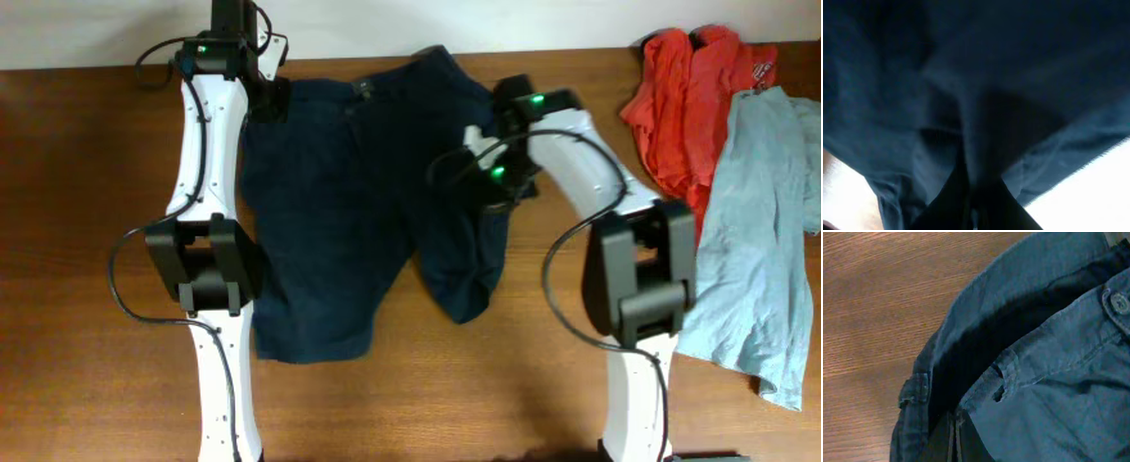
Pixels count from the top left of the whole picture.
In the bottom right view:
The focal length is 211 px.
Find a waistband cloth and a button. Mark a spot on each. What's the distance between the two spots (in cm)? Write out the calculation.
Waistband cloth: pixel (1060, 390), depth ~ 18.2 cm
Button: pixel (1121, 302), depth ~ 17.4 cm
Offset across the image ~ 8.9 cm
Depth offset = 18.2 - 17.4 = 0.8 cm
Straight-line distance = sqrt(offset across the image**2 + depth offset**2) = sqrt(8.9**2 + 0.8**2) = 8.9 cm
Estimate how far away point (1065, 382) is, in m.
0.182
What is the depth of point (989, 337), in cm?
18.3
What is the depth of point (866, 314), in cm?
19.9
